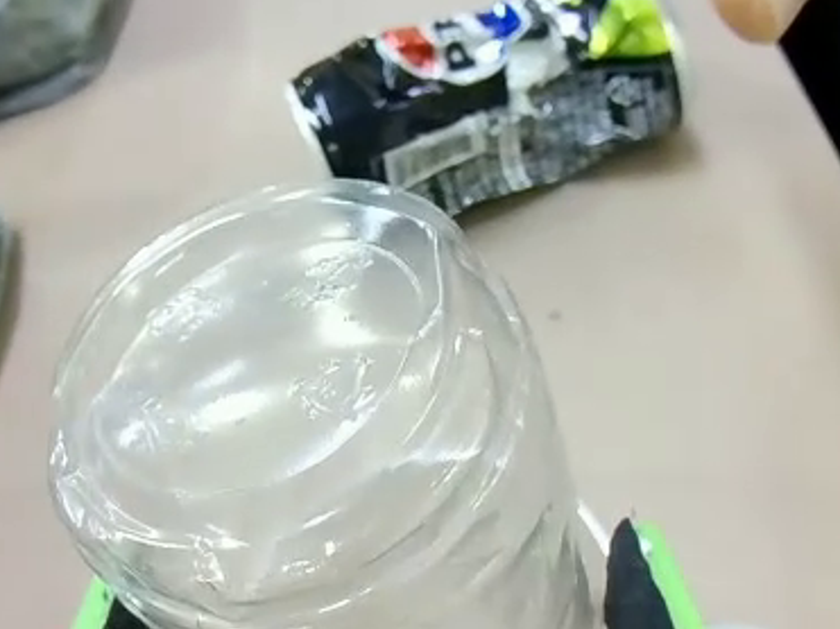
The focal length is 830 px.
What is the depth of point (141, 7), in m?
0.383
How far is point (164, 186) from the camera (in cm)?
28.7
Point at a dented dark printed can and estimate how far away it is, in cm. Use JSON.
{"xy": [499, 84], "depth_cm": 21.4}
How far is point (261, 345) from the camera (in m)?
0.102
